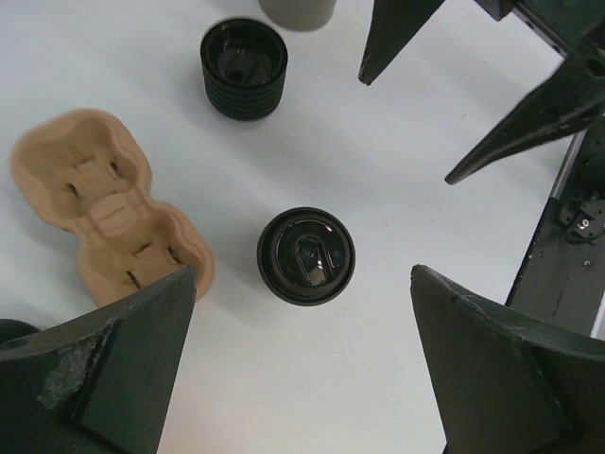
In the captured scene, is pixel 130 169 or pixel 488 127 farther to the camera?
pixel 488 127

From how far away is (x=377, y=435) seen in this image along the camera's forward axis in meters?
0.406

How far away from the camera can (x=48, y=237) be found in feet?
1.237

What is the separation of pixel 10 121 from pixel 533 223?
64.7 centimetres

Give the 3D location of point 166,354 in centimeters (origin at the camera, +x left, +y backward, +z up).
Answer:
(4.5, -11.8, -4.0)

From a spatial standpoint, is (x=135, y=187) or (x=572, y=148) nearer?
(x=135, y=187)

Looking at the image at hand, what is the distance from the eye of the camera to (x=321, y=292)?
0.318 metres

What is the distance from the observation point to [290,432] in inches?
15.28

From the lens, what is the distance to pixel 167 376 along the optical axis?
0.119 m

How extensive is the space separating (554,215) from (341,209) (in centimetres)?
30.8

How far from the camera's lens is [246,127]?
17.45 inches

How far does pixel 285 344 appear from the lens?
40.4cm

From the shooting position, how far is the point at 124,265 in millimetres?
365

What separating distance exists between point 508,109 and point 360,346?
0.401 meters

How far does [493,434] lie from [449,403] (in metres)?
0.026

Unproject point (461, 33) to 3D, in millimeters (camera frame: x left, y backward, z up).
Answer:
(-230, -540, 290)

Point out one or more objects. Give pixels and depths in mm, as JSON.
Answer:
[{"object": "cup carrier", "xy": [103, 218], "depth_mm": 331}, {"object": "takeout coffee", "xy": [306, 256], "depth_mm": 322}]

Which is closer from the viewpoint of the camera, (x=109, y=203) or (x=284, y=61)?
(x=109, y=203)
